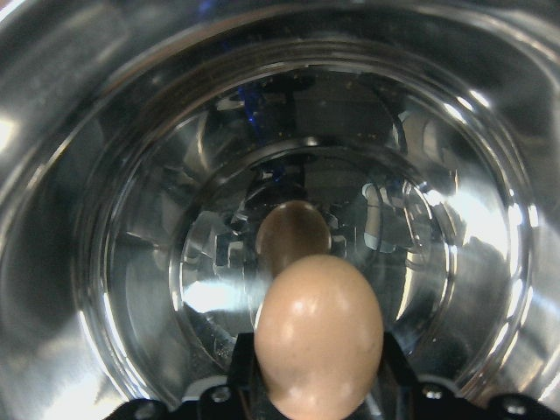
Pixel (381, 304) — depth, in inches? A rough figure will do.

Its depth is about 8 in.

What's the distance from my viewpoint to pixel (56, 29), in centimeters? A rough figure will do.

I'd say 8 cm.

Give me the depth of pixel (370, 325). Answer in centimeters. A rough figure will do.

That's 13 cm.

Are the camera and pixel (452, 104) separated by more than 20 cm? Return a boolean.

False

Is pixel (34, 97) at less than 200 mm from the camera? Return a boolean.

True

